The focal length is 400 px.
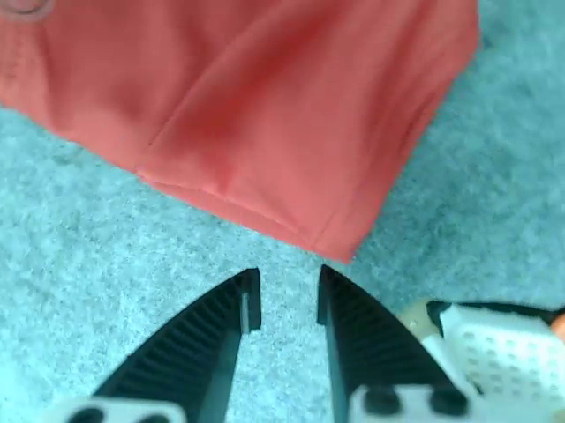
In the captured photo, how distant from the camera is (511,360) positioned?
0.649 feet

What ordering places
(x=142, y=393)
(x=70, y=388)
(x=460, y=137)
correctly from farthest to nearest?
(x=70, y=388) > (x=460, y=137) > (x=142, y=393)

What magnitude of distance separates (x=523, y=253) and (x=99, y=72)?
202mm

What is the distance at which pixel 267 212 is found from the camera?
172 mm

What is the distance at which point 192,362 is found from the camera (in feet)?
0.298

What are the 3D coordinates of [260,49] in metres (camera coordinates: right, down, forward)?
(-0.007, -0.061, 0.149)

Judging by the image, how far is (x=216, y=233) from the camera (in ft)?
0.608

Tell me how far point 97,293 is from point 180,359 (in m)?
0.126

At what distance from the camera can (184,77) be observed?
152mm

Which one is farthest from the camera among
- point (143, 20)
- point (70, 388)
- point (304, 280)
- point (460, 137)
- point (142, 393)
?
point (70, 388)

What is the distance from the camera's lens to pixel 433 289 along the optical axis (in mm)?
197

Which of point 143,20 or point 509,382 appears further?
point 509,382

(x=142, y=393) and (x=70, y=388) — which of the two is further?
(x=70, y=388)

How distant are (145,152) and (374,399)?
0.123m

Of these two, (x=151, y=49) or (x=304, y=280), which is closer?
(x=151, y=49)

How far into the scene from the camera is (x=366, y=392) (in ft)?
0.256

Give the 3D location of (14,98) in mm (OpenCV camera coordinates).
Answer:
(-106, -46, 159)

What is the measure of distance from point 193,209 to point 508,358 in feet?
0.556

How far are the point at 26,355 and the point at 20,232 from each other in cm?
7.5

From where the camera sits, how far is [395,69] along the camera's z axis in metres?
0.154

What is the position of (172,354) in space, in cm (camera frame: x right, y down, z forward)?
(-2.5, 3.3, 9.2)

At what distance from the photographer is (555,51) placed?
0.515ft
